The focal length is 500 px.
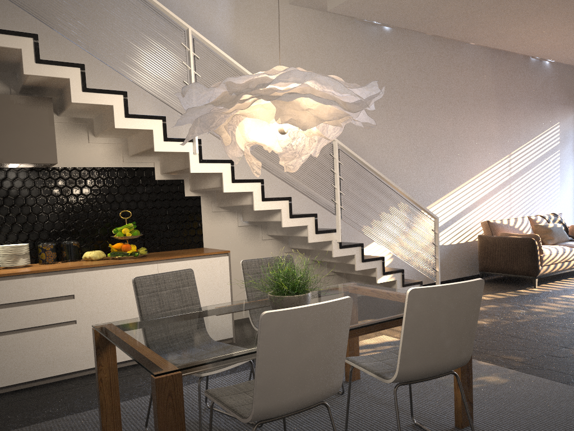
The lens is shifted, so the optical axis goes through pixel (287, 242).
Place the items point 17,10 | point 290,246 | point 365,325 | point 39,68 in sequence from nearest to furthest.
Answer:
point 365,325 → point 39,68 → point 17,10 → point 290,246

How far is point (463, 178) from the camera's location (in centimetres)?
745

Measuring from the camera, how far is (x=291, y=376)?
1911mm

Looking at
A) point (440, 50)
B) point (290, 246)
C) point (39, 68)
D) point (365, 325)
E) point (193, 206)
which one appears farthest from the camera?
point (440, 50)

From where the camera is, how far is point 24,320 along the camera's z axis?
3723mm

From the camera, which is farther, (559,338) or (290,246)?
(290,246)

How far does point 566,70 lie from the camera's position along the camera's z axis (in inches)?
352

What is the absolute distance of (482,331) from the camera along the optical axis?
4.73 m

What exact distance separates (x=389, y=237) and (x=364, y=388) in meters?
2.24

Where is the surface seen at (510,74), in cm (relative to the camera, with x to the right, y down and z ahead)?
(361, -271, 801)

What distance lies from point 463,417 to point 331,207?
8.34 ft

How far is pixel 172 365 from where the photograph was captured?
1.87 metres

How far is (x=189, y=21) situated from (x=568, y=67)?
7.32 metres

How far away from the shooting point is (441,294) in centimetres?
217

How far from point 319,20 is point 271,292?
4.30 m

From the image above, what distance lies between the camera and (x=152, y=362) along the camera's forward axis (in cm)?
191

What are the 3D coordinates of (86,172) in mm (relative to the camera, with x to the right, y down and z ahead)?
(-1810, -634, 4482)

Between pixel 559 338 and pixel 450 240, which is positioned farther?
pixel 450 240

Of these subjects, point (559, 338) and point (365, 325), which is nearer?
point (365, 325)

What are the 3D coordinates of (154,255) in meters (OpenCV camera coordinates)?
(-1.21, 0.12, 4.52)

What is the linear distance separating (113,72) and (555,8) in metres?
5.03

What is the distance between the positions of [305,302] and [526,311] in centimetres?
379

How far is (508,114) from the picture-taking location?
8018 mm
